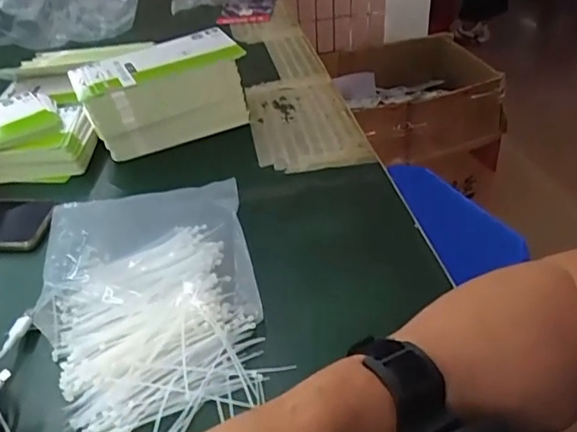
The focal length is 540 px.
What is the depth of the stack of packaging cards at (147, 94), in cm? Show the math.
Opposite edges: (79, 102), (245, 50)
Actual span ≈ 21.3 cm
Span in the image = sqrt((245 - 79)^2 + (102 - 50)^2) = 174 px
Depth = focal length * actual span / span in the image = 540 * 21.3 / 174 = 66.1 cm
